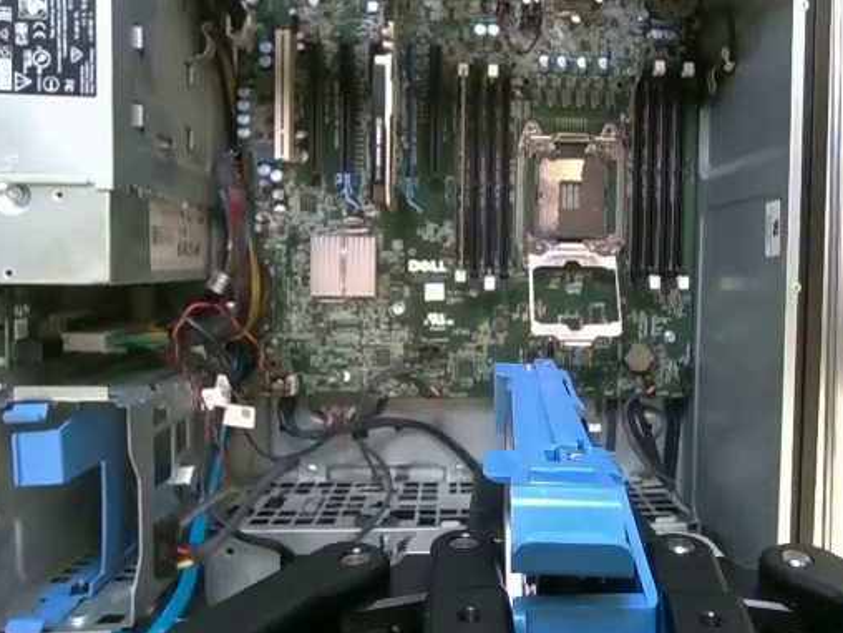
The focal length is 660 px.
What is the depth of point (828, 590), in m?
0.101
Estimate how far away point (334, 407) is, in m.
0.470
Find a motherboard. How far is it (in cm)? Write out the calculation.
Position in the image: (472, 157)
Edge pixels: (254, 180), (693, 183)
Size in the image = sqrt((693 - 254)^2 + (183 - 180)^2) = 439 px
True size ≈ 31.2 cm
Depth = focal length * true size / size in the image = 660 * 31.2 / 439 = 46.9 cm
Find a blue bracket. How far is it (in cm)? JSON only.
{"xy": [85, 441], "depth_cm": 33.7}
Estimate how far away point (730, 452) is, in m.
0.415
